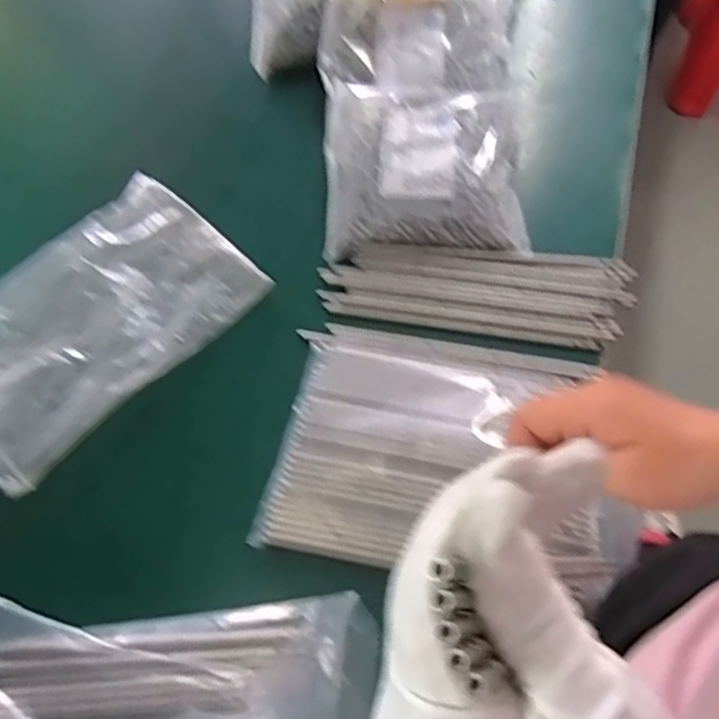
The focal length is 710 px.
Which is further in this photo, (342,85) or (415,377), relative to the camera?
(342,85)

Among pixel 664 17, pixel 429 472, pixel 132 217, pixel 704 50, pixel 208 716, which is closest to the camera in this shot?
pixel 208 716

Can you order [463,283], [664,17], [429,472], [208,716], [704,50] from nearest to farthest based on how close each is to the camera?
[208,716] < [429,472] < [463,283] < [704,50] < [664,17]

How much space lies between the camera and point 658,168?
144.5 cm

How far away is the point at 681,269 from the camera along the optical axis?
141.2cm

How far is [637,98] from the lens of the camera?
73.4cm

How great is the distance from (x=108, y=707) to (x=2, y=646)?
0.332ft

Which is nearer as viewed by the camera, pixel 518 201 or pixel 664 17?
pixel 518 201

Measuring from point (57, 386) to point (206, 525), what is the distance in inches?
8.22

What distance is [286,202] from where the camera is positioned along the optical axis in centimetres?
78.6

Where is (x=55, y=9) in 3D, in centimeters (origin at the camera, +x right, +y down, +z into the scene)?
(-40.8, -47.3, 101.8)

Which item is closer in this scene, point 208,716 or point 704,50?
point 208,716

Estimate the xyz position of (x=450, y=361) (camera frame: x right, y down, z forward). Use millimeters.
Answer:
(82, 2, 621)

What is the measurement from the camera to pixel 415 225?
665 millimetres

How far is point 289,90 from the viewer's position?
81.1 cm

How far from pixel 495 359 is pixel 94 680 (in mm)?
405

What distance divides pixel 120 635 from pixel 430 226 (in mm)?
433

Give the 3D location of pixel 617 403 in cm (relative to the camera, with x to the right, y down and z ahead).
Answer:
(12.1, 2.1, 32.3)

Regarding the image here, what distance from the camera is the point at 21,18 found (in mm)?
1001

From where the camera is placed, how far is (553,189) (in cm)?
70.4

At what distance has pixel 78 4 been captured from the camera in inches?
40.58

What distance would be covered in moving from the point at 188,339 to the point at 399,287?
199 mm

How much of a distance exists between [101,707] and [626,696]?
48.0cm
